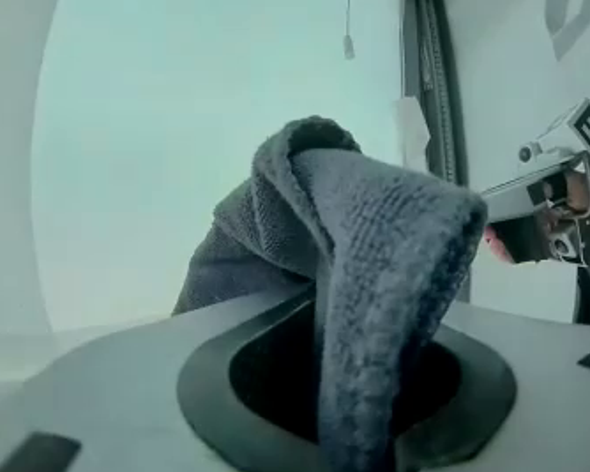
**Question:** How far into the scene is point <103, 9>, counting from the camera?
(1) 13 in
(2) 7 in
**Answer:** 2

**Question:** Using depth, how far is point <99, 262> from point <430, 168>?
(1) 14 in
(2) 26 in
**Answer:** 2

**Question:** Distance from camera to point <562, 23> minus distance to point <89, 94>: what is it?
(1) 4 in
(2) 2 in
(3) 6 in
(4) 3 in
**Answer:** 1

